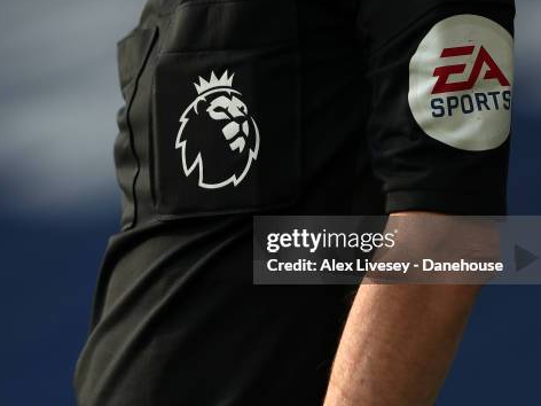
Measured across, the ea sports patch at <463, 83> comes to 8.5cm.
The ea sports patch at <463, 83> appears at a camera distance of 102.5cm.
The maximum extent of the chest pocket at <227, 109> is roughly 15.1cm.
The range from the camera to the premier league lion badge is 114.8cm.
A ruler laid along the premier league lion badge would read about 8.2cm.
